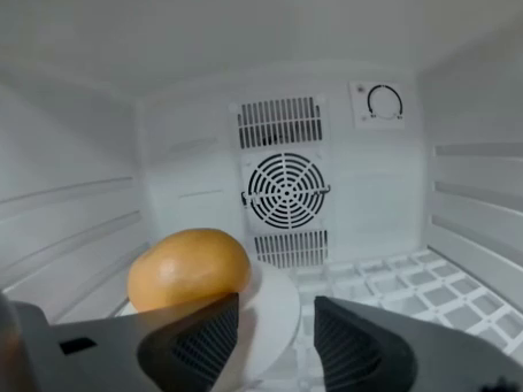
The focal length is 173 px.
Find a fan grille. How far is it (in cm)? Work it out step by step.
Location: (285, 188)
Edges: (253, 171), (319, 210)
Span in pixels = √((319 - 253)² + (210 - 171)²) = 77 px
Physical span ≈ 8.2 cm
Distance = focal length · physical span / span in pixels = 173 · 8.2 / 77 = 18.4 cm
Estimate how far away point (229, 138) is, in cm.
17.1
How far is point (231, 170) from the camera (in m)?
0.179
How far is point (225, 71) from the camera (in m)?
0.147
